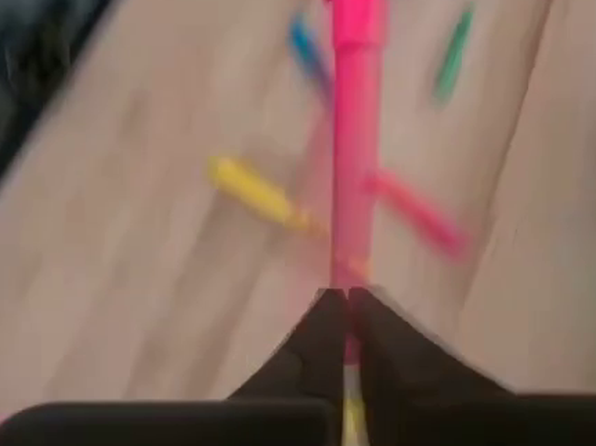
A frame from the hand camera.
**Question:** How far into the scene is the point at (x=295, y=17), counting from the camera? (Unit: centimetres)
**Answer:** Around 36.4 cm.

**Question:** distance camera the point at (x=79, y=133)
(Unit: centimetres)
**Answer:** 33.6 cm.

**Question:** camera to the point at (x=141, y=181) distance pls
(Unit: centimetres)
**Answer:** Its depth is about 32.4 cm.

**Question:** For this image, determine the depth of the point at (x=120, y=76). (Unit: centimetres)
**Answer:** It's about 35.0 cm away.

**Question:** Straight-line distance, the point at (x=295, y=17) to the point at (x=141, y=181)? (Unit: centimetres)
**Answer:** My estimate is 18.1 cm.

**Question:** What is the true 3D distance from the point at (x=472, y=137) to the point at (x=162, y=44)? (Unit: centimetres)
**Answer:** I get 25.1 cm.

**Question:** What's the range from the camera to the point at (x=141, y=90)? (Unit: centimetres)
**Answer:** About 34.6 cm.

